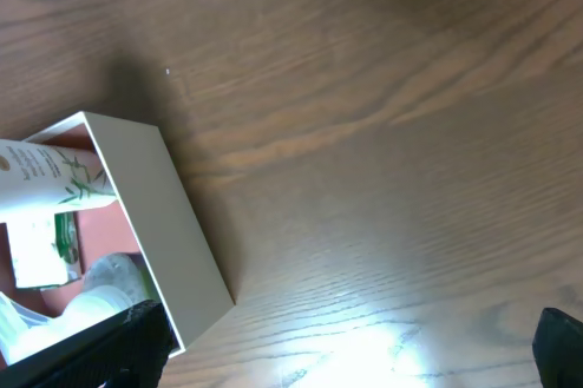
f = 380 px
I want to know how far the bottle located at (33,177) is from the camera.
0.254 meters
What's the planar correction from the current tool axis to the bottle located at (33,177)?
left by 0.210 meters, down by 0.022 meters
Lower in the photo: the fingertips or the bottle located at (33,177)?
the fingertips
